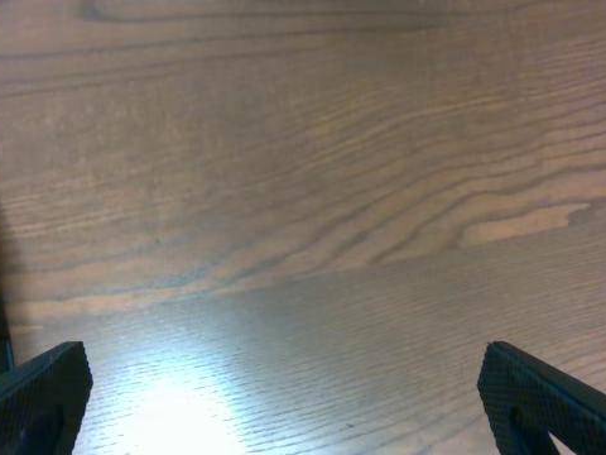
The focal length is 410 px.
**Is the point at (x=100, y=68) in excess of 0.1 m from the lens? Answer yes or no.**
Yes

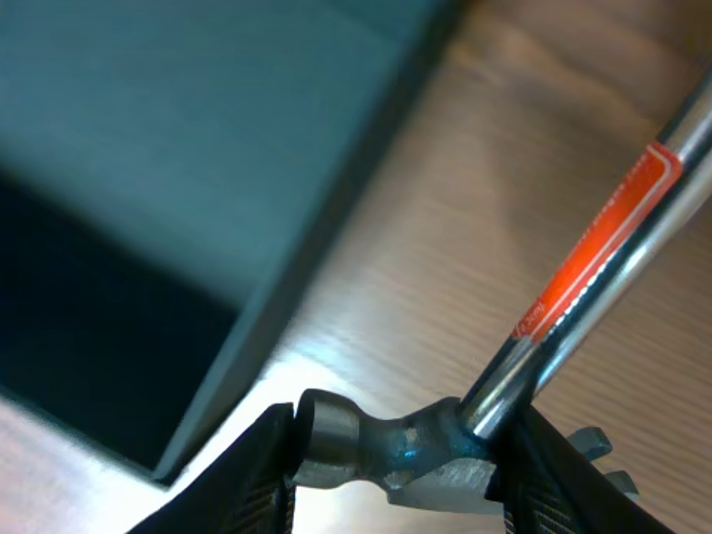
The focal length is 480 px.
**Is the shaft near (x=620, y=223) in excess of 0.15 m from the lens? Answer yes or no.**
No

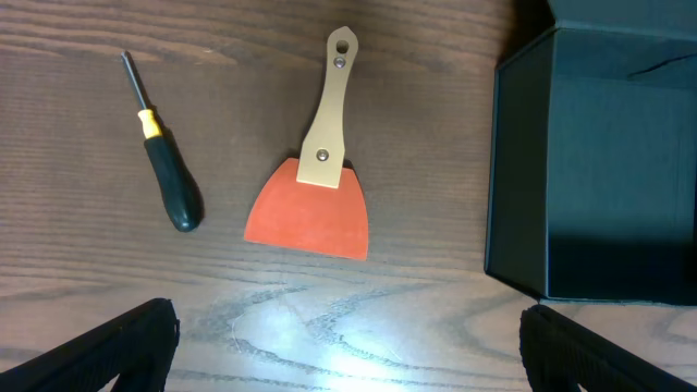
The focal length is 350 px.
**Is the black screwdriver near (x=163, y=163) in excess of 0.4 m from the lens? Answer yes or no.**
No

